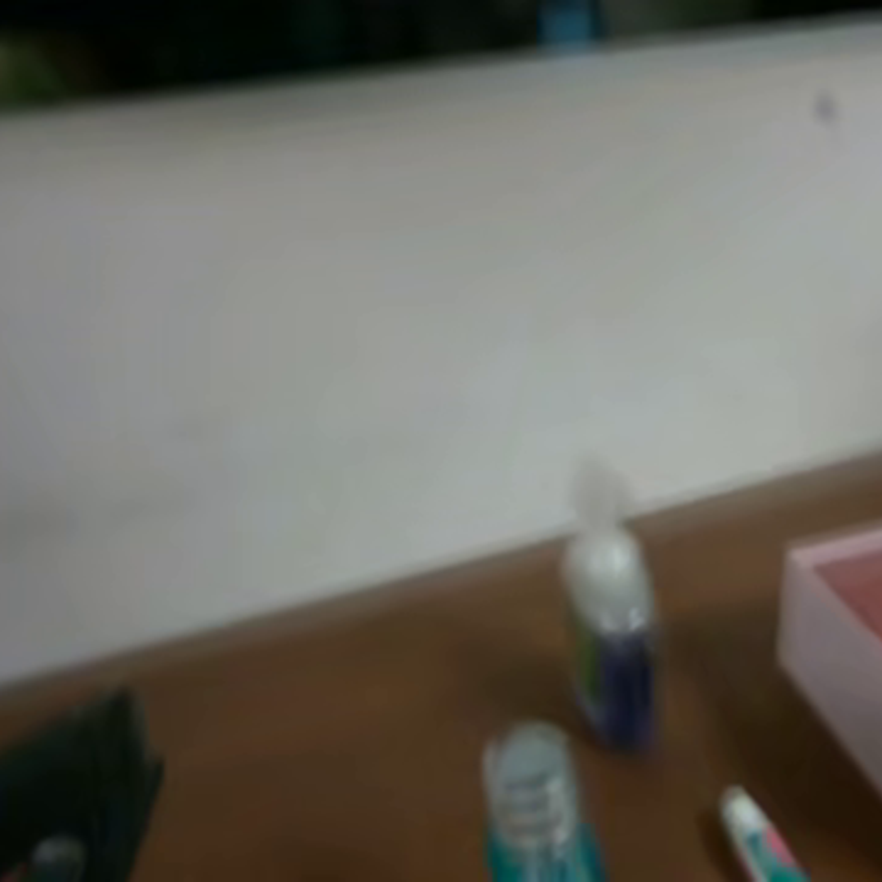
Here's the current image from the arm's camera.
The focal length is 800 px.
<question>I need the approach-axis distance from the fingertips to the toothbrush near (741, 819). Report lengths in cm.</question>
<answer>23.2 centimeters from the fingertips.</answer>
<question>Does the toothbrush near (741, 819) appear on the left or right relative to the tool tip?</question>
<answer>I'm going with right.</answer>
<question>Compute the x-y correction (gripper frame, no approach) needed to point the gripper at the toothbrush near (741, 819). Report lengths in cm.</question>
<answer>Move the gripper 11.2 centimeters to the right and 30.9 centimeters down.</answer>
